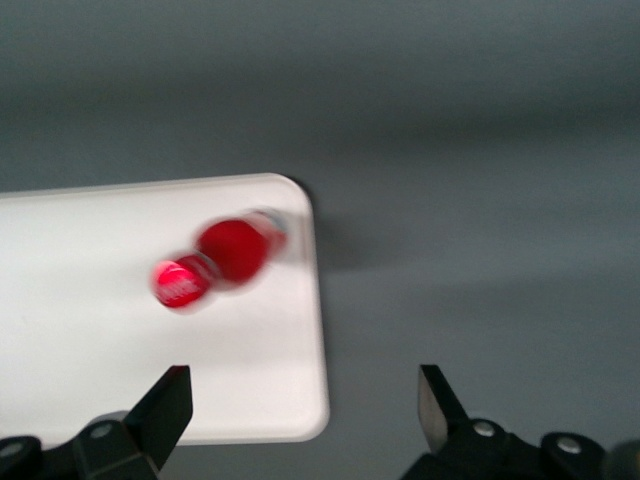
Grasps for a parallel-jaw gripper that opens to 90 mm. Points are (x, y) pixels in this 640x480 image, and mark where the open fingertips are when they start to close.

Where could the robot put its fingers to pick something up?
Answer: [[151, 250], [262, 278]]

